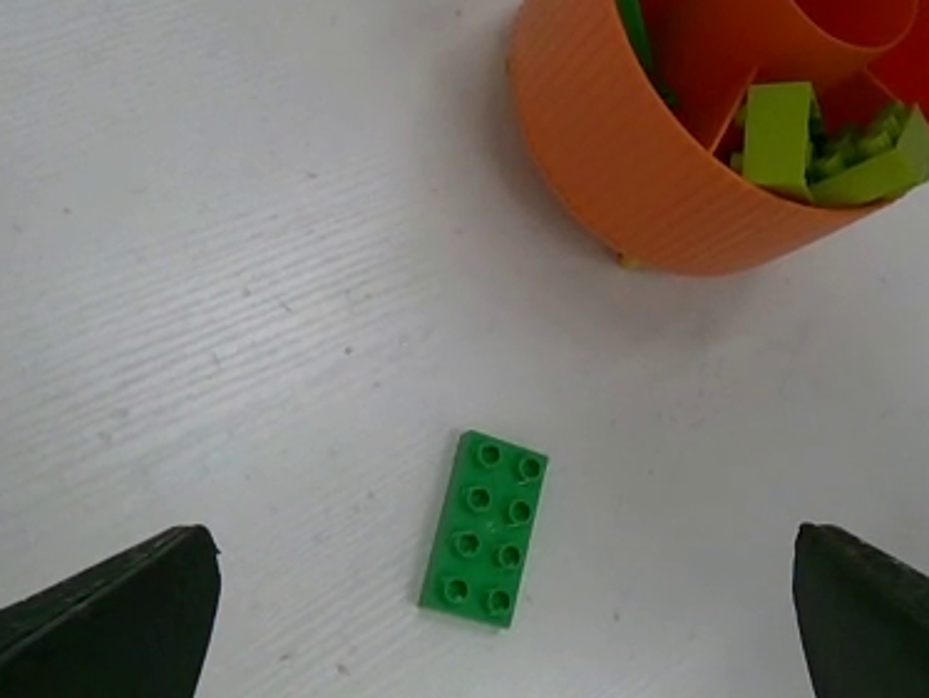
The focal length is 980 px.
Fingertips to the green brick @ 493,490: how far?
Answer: Roughly 0.193 meters.
